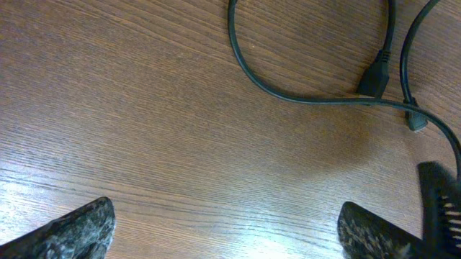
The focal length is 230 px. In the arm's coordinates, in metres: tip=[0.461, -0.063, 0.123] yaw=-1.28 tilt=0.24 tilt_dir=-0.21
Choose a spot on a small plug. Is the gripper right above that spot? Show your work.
Small plug: at (375, 78)
Spot straight below the gripper: (214, 132)
Error right in the image: about 0.150 m
Error up in the image: about 0.052 m
Image right, in the arm's axes = (cos(yaw), sin(yaw)) = (cos(-1.28), sin(-1.28)) = (0.287, -0.958)
Image up, in the arm's axes = (-sin(yaw), cos(yaw)) = (0.958, 0.287)
Move = error right * image right + error up * image up = 0.150 * (0.287, -0.958) + 0.052 * (0.958, 0.287) = (0.093, -0.129) m
Goal = tip + move = (0.461, -0.063) + (0.093, -0.129) = (0.554, -0.192) m
Distance to move = sqrt(0.093^2 + (-0.129)^2) = 0.159 m
Lined up (within 0.02 m)? 0.159 >= 0.02, so no
